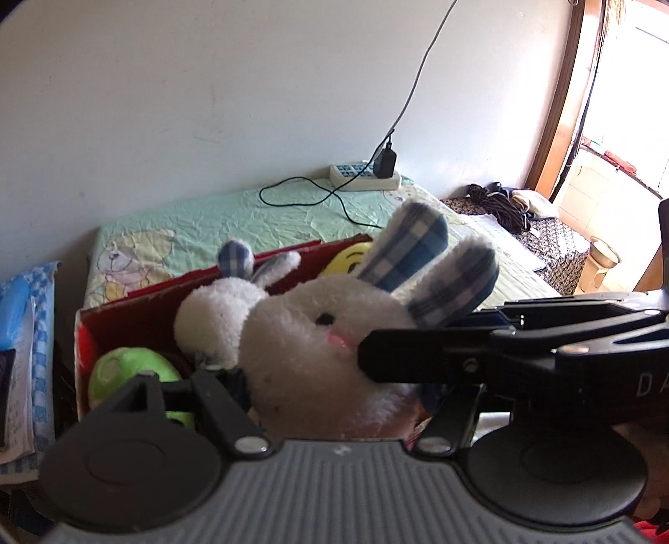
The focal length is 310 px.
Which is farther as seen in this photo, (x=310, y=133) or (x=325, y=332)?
(x=310, y=133)

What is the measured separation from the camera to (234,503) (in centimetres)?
4.0

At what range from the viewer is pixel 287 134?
2.056 ft

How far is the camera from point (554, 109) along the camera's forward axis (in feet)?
3.54

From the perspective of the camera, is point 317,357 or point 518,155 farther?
point 518,155

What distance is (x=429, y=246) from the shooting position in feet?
0.43

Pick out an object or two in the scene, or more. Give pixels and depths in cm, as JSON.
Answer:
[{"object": "pale green bedsheet", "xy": [208, 218], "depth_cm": 54.8}]

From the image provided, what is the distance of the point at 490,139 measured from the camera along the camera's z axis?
100.5 cm

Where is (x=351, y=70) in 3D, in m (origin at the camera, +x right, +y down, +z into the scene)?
(0.015, -0.472, 0.595)

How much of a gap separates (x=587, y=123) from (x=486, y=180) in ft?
3.14

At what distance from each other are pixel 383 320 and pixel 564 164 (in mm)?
1874

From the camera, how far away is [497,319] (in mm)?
123

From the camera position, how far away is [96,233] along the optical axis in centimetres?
49.8

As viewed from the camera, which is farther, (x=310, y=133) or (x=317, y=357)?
(x=310, y=133)

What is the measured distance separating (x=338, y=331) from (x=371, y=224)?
509 mm

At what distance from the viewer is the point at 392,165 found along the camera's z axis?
2.259 ft

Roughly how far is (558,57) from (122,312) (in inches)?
67.85

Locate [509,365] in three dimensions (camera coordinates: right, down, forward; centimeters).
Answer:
(4.3, 2.3, 7.1)
